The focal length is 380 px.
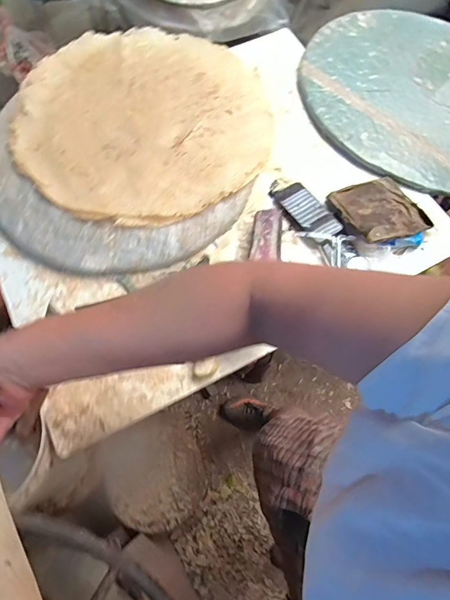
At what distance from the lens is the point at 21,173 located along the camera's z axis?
85.3 centimetres

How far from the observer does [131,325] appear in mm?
323

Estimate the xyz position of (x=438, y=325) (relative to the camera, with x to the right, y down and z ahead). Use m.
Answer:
(0.118, 0.014, 0.214)

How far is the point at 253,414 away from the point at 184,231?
2.486 ft

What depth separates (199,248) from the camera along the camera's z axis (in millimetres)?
809

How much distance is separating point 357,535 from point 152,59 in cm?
111.8

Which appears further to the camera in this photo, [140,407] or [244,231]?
[244,231]

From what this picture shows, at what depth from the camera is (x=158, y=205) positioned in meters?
0.819

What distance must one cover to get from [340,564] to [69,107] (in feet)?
3.391

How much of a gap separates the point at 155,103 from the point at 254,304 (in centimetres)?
85.3

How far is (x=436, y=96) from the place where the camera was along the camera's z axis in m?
1.013

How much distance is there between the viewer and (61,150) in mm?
876

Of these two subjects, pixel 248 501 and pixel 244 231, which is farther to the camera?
pixel 248 501

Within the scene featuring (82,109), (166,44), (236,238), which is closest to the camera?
(236,238)

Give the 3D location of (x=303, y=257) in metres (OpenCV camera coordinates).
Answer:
(0.173, -0.093, 0.850)

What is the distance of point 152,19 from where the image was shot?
1.563 meters

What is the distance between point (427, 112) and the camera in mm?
994

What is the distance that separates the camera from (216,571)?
1.172 meters

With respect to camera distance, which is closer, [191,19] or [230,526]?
[230,526]

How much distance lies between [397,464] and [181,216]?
68.8cm

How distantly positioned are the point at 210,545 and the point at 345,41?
5.010ft

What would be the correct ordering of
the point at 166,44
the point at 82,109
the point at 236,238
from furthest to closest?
the point at 166,44 → the point at 82,109 → the point at 236,238

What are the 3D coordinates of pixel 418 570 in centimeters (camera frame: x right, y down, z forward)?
(11.0, 15.3, 21.7)
